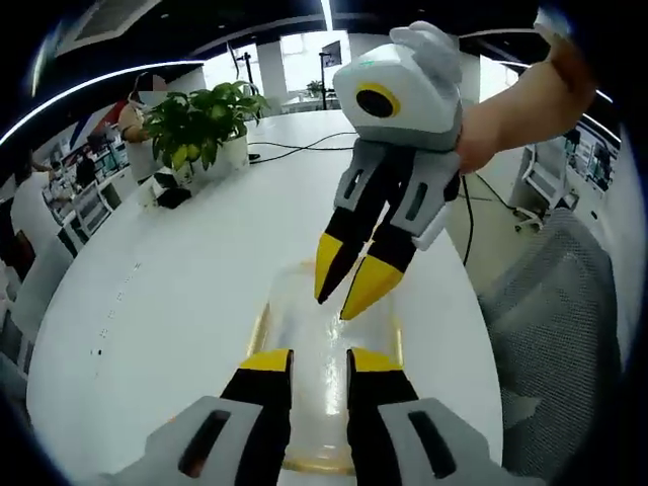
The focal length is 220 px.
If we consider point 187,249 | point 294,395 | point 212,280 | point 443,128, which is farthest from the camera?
point 187,249

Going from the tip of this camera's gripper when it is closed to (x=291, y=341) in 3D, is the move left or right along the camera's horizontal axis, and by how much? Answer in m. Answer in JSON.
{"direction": "left", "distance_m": 0.030}

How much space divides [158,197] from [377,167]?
0.73m

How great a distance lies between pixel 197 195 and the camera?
1.706 ft

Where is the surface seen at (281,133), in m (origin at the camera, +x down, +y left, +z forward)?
(-0.579, 0.192, 0.934)

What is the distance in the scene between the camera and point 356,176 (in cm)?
15.7

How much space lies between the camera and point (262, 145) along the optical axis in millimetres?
795

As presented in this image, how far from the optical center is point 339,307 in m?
0.25

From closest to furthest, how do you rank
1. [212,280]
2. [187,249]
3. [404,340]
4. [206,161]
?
[404,340], [212,280], [187,249], [206,161]

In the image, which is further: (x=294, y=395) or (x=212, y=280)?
(x=212, y=280)

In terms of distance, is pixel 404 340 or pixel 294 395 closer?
pixel 294 395

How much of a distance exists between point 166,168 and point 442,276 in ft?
2.70

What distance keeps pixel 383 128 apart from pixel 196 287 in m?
0.32

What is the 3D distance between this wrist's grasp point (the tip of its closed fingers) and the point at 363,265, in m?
0.05

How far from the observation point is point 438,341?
19.9cm

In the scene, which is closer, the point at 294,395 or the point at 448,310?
the point at 294,395

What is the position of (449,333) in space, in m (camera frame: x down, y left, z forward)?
(0.096, -0.149, 0.203)

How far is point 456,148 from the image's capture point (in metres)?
0.13

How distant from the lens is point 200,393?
17.2 cm

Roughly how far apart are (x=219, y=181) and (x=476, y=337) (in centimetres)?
69.2

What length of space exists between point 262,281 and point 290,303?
0.179 ft

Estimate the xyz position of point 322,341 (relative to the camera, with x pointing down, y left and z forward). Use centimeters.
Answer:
(9.9, -0.2, 21.8)

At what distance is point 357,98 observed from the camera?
104 millimetres

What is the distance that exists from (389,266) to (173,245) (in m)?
0.42

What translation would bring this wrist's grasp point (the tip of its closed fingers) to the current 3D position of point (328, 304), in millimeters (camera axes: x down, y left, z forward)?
(14, -12, 127)

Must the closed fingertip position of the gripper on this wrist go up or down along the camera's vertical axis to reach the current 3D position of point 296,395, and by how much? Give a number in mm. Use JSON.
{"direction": "down", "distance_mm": 92}

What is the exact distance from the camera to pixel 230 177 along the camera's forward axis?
0.57 m
